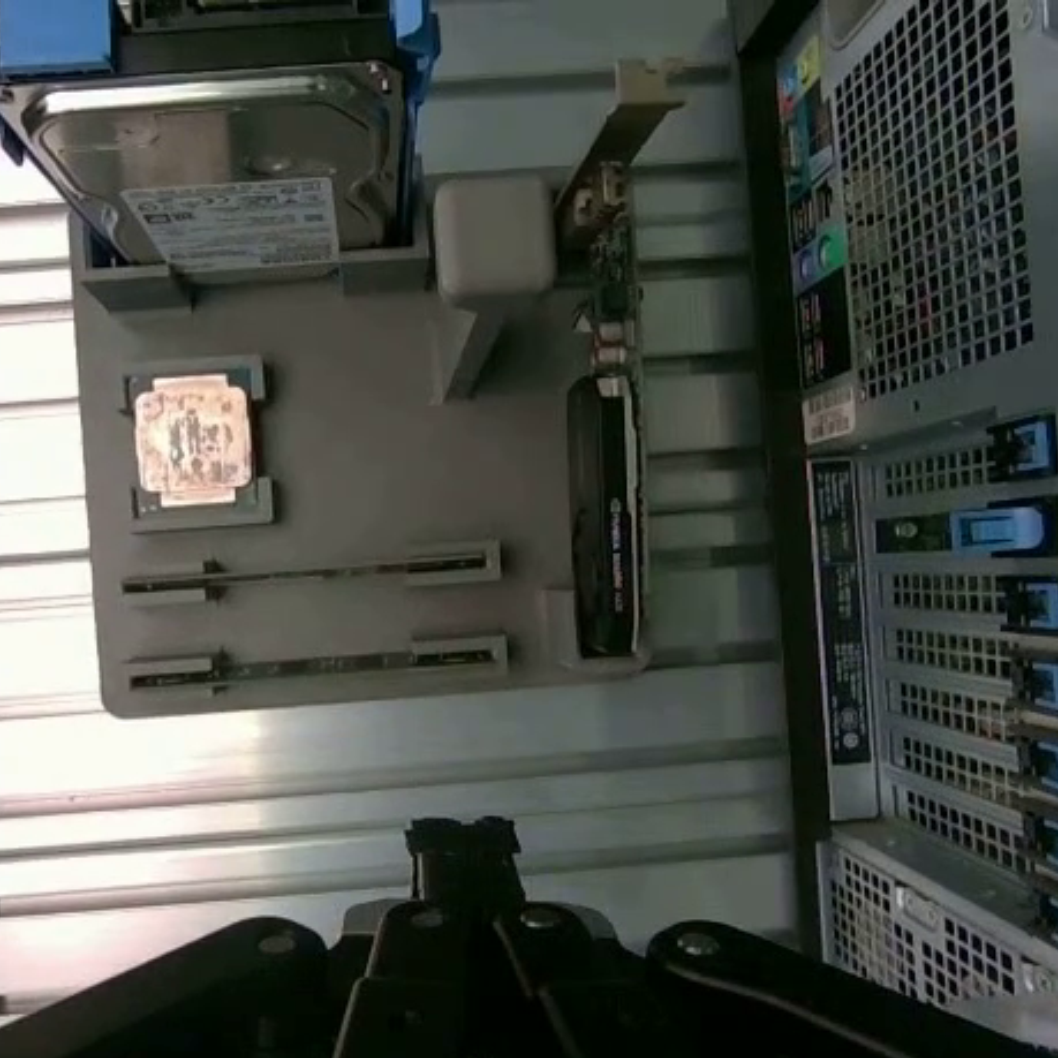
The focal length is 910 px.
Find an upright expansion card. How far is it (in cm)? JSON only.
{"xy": [602, 519], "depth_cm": 29.2}
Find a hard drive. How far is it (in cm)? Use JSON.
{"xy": [222, 153], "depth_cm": 24.6}
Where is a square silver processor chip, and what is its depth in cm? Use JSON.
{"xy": [199, 439], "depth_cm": 34.7}
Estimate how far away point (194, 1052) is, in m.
0.089
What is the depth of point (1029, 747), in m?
0.239
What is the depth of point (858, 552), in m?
0.353
